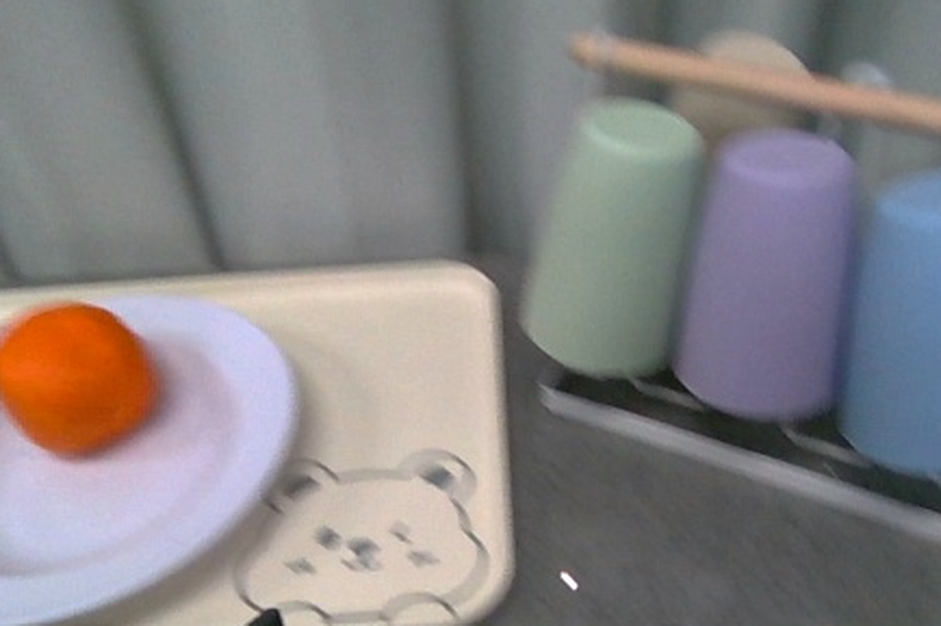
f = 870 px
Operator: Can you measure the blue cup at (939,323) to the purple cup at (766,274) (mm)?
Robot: Straight line: 69 mm.
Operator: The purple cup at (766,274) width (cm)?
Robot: I'd say 6.6 cm.
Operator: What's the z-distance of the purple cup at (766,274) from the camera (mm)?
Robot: Somewhere near 352 mm.
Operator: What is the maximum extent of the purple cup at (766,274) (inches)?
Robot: I'd guess 4.8 in.
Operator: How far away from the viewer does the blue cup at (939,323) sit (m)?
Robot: Depth: 0.328 m.
